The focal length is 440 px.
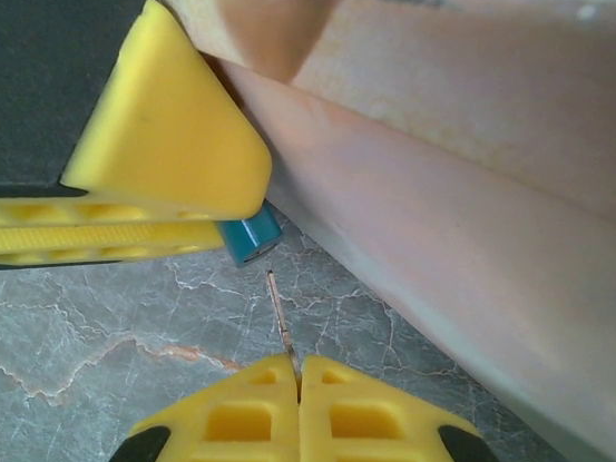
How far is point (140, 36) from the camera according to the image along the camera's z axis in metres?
0.067

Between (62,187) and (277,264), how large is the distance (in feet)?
0.437

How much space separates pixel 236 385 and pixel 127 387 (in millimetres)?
133

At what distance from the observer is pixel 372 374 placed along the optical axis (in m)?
0.157

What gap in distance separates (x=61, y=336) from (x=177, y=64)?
0.624 ft

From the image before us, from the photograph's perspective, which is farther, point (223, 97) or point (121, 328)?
point (121, 328)

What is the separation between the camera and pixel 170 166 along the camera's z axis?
0.229 ft

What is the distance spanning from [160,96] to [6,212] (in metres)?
0.033

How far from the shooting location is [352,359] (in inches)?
6.36

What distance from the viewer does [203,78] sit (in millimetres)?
74

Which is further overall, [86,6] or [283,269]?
[283,269]

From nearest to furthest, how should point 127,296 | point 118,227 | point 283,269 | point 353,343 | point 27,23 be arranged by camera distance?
1. point 27,23
2. point 118,227
3. point 353,343
4. point 283,269
5. point 127,296

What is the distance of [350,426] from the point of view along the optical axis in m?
0.075

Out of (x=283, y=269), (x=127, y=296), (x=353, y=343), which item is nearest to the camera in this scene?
(x=353, y=343)

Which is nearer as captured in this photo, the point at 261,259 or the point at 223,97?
the point at 223,97

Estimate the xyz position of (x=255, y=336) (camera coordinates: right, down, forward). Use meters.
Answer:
(-0.021, 0.043, 0.178)

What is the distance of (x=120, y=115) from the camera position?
0.063 meters

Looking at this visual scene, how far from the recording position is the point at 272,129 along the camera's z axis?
92 mm

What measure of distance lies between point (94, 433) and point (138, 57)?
0.571 feet

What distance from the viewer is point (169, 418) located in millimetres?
68

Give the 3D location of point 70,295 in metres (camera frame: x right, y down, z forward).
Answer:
(-0.122, 0.033, 0.222)

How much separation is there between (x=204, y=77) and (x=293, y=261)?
120 mm

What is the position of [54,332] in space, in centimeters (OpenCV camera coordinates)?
(-12.6, 5.0, 21.5)
